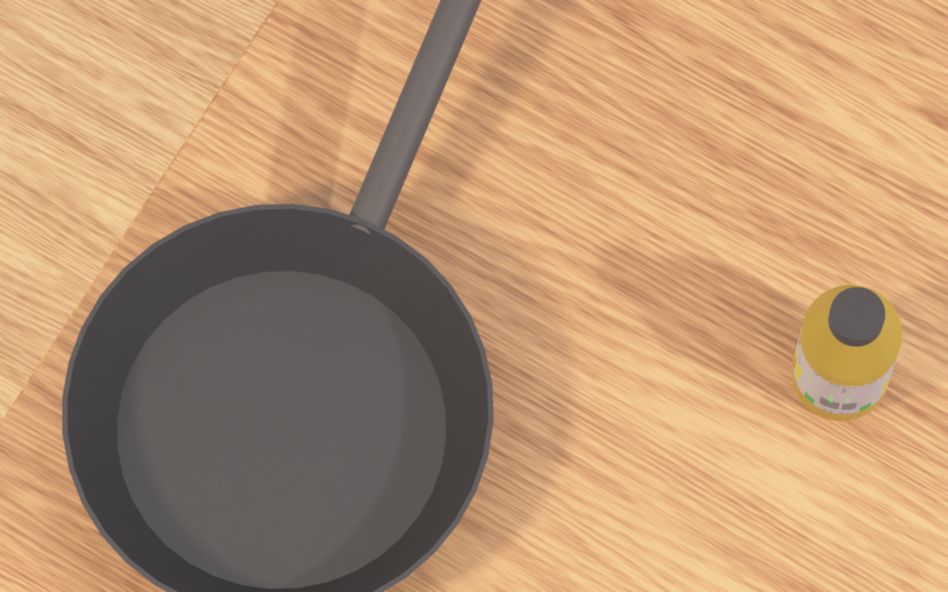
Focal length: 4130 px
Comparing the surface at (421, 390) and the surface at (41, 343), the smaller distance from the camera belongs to the surface at (421, 390).
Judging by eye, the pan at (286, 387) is 2.3 metres from the camera.
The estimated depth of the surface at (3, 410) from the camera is 3.0 metres.
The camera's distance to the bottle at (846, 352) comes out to 2.2 metres.
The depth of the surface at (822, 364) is 2.3 metres.
